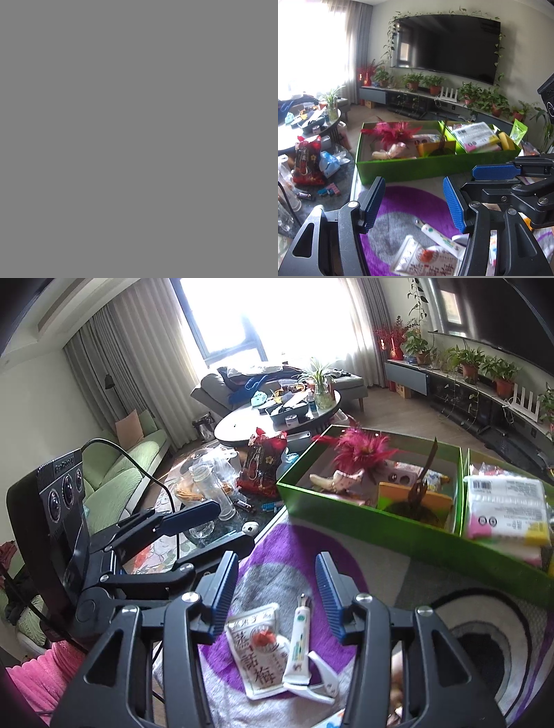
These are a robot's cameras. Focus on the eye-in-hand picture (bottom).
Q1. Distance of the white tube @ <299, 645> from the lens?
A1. About 19.6 centimetres from the camera.

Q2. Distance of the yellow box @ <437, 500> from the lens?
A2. About 19.6 centimetres from the camera.

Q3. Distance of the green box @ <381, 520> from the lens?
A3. About 23.4 centimetres from the camera.

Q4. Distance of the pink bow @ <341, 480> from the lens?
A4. About 28.2 centimetres from the camera.

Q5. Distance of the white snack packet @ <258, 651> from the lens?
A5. About 20.3 centimetres from the camera.

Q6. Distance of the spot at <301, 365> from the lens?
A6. About 161.1 centimetres from the camera.

